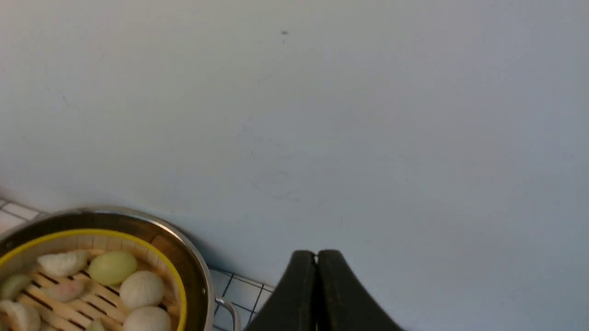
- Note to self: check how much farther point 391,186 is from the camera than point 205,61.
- by 6.4cm
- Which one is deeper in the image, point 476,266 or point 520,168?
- Point 476,266 is further.
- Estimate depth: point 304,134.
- About 41.8cm from the camera.
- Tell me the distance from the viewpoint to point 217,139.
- It's about 45.0cm away.
